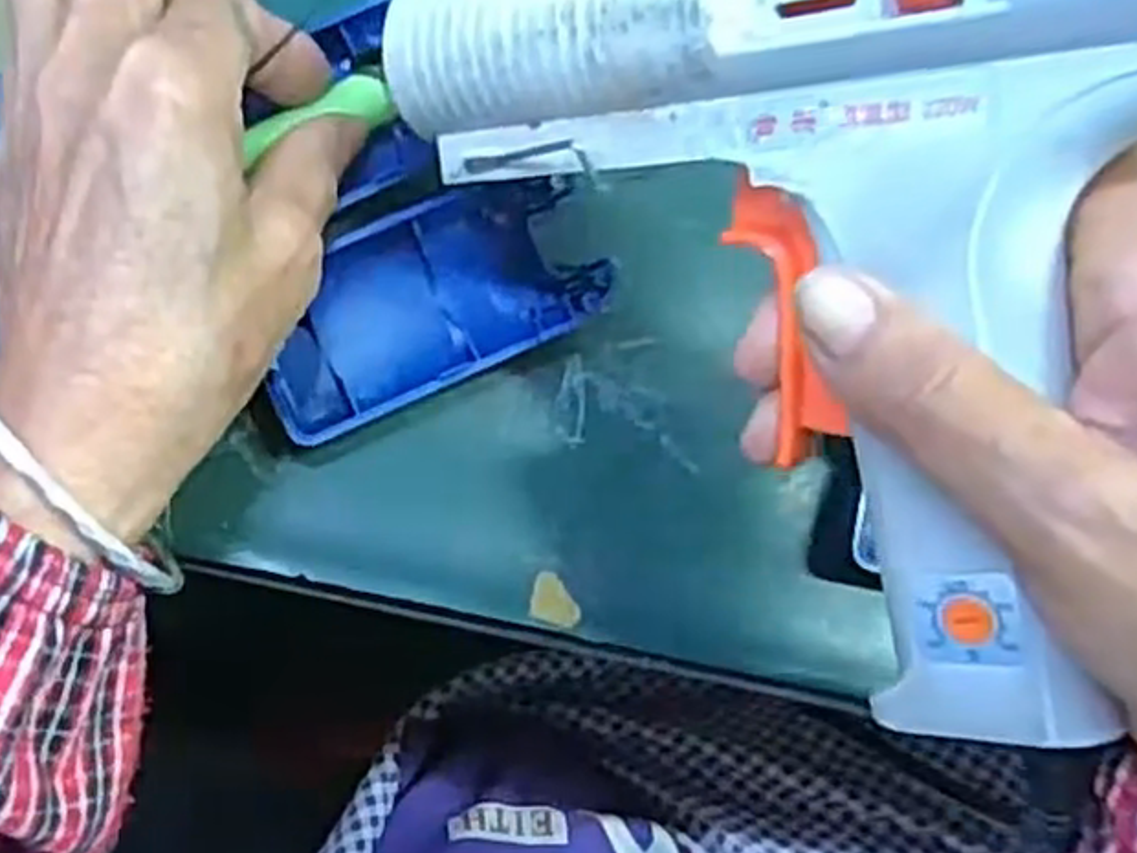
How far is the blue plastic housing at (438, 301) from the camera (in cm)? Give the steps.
Edge pixels: (272, 414), (607, 263)
Real size ≈ 9.6 cm
Apparent size = √((607 - 272)² + (414 - 263)²) = 367 px
Focal length ≈ 1230 px
Depth = focal length · real size / apparent size = 1230 · 9.6 / 367 = 32.2 cm
